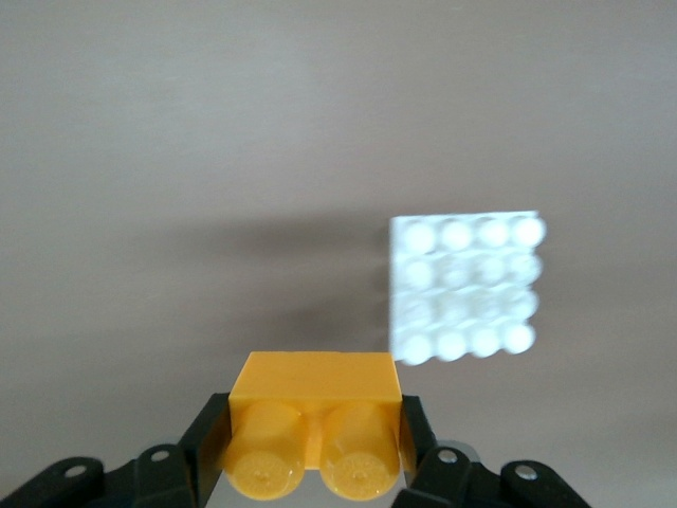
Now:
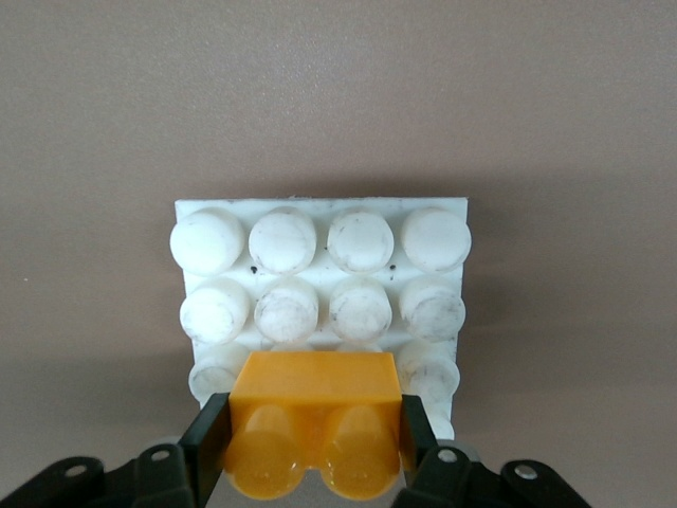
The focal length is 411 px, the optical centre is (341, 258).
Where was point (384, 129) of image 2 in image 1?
[492, 177]
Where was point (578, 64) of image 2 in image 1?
[580, 145]
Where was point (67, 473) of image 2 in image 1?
on the gripper
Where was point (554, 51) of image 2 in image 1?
[570, 139]
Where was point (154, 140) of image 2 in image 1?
[378, 184]
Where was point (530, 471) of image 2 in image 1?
on the gripper
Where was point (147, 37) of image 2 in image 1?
[381, 132]
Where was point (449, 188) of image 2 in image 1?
[521, 206]
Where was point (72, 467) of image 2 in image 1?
on the gripper
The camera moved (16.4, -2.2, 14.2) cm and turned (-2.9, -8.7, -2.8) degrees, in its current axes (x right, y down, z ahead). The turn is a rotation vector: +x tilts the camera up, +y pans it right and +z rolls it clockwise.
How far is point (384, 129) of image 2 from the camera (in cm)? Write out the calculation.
In image 1: (492, 177)
Lens distortion: small
Without the rotation = (492, 177) rotated by (2.9, 8.7, 2.8) degrees = (575, 158)
Disparity in x = 575 - 384 = 191 px
Pixels from centre = 575 - 341 = 234 px
Depth = (focal length · move right - pixels from centre · move ahead) / disparity = (411 · 16.4 - 234 · 14.2) / 191 = (6740.4 - 3322.8) / 191 = 3417.6 / 191 = 17.9 cm
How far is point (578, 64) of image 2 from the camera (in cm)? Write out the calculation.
In image 1: (580, 145)
Lens distortion: small
Without the rotation = (580, 145) rotated by (2.9, 8.7, 2.8) degrees = (684, 123)
Disparity in x = 684 - 578 = 106 px
Pixels from centre = 684 - 341 = 343 px
Depth = (focal length · move right - pixels from centre · move ahead) / disparity = (411 · 16.4 - 343 · 14.2) / 106 = (6740.4 - 4870.6) / 106 = 1869.8 / 106 = 17.6 cm
